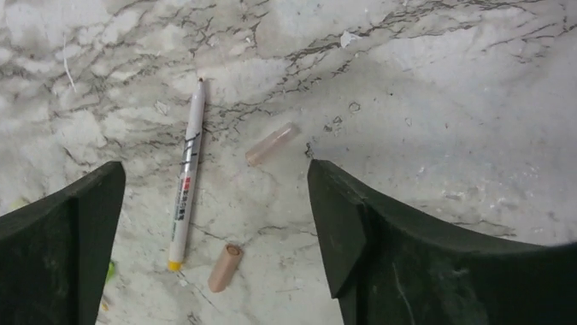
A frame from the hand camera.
Operator: In the left-right direction, how far is the marble at (386, 29) from the fingers?
1. 8.8 centimeters to the left
2. 8.8 centimeters to the right
Robot: 2
Operator: How much further along its pointing direction must the tool tip go to reach the level of the marble at (386, 29)?
1. 15.9 centimeters
2. 7.9 centimeters
Robot: 2
